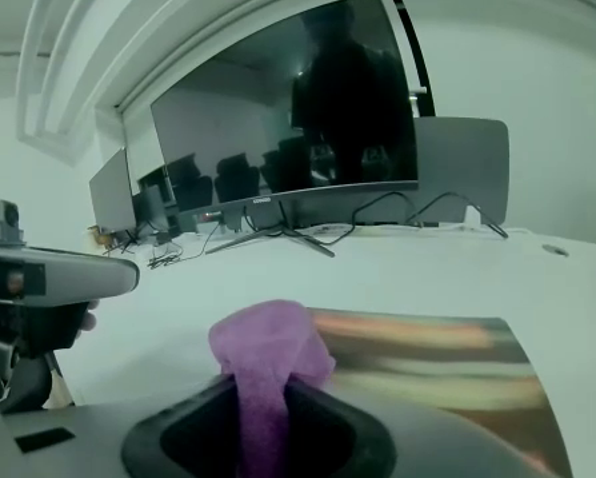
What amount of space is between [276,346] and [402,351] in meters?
0.112

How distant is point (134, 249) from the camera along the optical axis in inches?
30.55

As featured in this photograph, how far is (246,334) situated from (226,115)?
0.462 meters

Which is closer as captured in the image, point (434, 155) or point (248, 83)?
point (248, 83)

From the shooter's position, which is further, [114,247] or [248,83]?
[114,247]

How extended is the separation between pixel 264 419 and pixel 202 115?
0.555 meters

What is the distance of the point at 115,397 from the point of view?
0.328 ft

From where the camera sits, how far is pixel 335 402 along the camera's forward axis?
6.1 centimetres

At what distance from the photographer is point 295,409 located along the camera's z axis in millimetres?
71

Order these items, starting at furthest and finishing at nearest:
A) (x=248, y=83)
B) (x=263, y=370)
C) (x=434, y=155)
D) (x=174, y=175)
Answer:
(x=174, y=175), (x=434, y=155), (x=248, y=83), (x=263, y=370)

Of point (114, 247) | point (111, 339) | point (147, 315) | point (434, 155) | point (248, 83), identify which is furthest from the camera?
point (114, 247)

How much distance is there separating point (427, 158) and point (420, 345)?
42.6 centimetres

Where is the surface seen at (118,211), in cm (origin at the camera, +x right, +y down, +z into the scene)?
(-84.6, -16.5, 74.7)

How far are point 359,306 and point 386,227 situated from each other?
332 millimetres

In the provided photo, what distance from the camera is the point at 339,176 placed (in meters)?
0.372

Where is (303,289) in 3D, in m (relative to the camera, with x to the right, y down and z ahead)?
(0.008, 0.067, 0.267)

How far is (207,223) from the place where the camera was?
73.2 centimetres

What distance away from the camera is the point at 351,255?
1.182ft

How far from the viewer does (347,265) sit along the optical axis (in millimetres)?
325

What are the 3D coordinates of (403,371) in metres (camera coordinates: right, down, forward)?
(0.080, 0.092, 0.122)

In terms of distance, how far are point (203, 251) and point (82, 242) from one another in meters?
1.088

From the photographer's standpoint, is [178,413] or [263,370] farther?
[263,370]

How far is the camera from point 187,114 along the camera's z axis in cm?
42.9
